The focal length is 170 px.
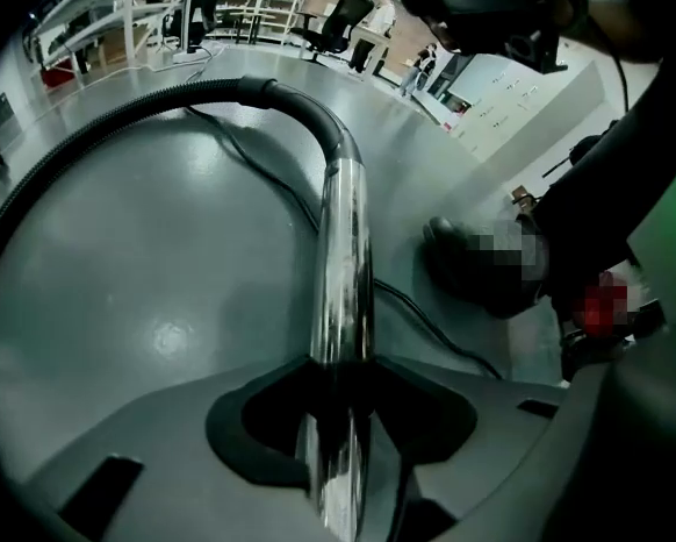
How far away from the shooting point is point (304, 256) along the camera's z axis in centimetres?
14.7

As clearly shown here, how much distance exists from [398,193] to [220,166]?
0.794 feet

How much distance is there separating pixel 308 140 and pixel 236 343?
0.863ft

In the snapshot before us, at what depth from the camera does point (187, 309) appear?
9.9cm

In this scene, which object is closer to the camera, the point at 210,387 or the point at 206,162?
the point at 210,387

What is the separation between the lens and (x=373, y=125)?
0.345 m

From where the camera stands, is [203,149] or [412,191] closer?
[203,149]

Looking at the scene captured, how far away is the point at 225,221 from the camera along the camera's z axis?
13.2 centimetres

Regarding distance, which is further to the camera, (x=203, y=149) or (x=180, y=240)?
(x=203, y=149)

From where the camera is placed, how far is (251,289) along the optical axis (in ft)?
0.397

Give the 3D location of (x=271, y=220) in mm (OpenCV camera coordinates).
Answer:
(-60, -45, 148)

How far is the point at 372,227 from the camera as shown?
0.651 feet

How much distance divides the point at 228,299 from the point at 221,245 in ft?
0.144

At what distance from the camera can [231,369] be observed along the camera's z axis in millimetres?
98

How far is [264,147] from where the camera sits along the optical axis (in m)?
0.182

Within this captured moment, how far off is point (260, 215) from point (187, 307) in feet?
0.312

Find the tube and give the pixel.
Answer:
[344,256]

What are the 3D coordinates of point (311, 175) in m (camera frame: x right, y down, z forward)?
(-0.031, -0.112, 0.190)
